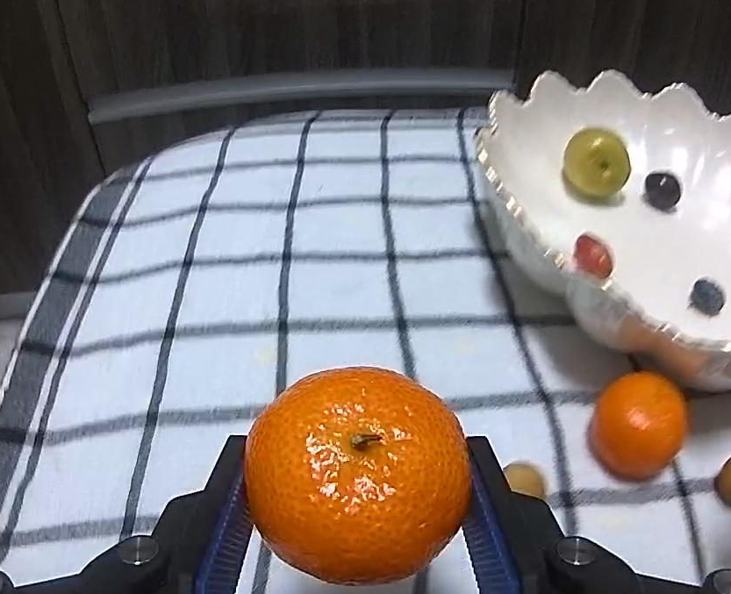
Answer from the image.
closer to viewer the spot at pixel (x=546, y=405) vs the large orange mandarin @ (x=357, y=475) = large orange mandarin @ (x=357, y=475)
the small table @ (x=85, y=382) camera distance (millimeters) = 246
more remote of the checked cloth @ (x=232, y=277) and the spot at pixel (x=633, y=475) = checked cloth @ (x=232, y=277)
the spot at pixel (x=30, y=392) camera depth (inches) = 9.3
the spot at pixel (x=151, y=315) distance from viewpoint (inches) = 11.0
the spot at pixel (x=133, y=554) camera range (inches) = 2.7
